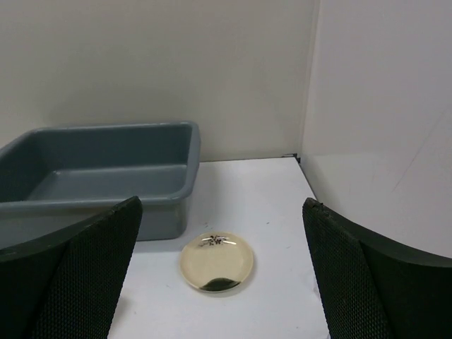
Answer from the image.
which direction does the dark grey bin located at column 63, row 174 need to be dragged to reach the plate located at column 217, row 260, right or left?
right

Destination is the dark grey bin located at column 63, row 174. Moving the plate located at column 217, row 260 there: closer to the camera or farther from the camera?
farther

Direction in the image for moving the dark grey bin located at column 63, row 174 to the plate located at column 217, row 260? Answer up or down.
down

From what you can see, is the plate located at column 217, row 260 narrow enough to fit between fingers opened to 300mm?
yes

